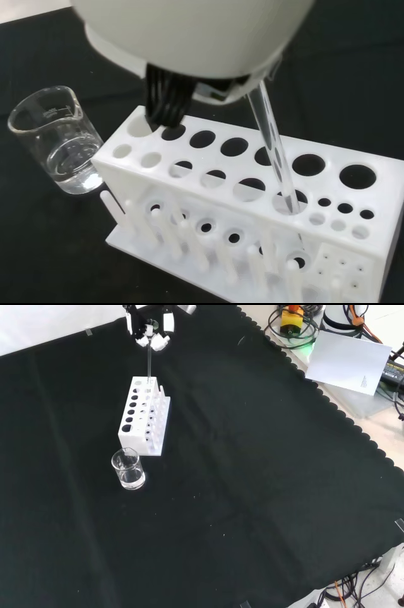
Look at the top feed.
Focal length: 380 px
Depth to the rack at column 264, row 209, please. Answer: 24.4 cm
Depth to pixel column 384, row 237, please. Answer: 21.5 cm
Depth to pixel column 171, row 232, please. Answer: 31.1 cm
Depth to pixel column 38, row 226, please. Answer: 40.3 cm
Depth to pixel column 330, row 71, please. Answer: 46.6 cm
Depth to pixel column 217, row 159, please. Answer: 28.5 cm
